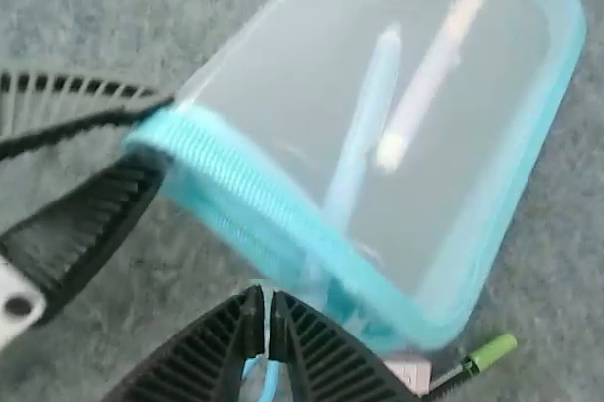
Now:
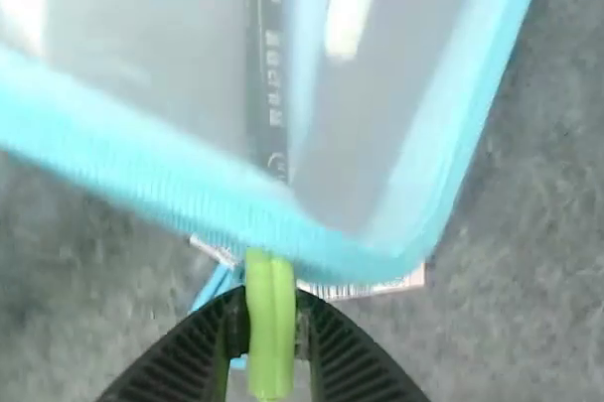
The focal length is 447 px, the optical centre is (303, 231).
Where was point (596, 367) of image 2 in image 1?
out of view
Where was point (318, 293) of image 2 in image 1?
hidden
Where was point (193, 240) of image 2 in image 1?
hidden
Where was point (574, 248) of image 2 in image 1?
[548, 382]
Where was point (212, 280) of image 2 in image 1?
hidden
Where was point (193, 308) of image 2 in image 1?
hidden
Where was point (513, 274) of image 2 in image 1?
[498, 399]
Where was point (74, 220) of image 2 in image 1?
[115, 282]
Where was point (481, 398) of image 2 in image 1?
out of view
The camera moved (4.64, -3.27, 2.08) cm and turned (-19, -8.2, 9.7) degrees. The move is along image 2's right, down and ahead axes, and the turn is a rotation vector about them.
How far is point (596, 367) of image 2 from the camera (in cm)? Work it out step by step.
Same point in image 1: out of view, so can't triangulate
Depth by eye ≈ 24.1 cm
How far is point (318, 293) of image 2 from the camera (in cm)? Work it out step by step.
Same point in image 1: hidden, so can't triangulate
Depth by eye ≈ 22.5 cm
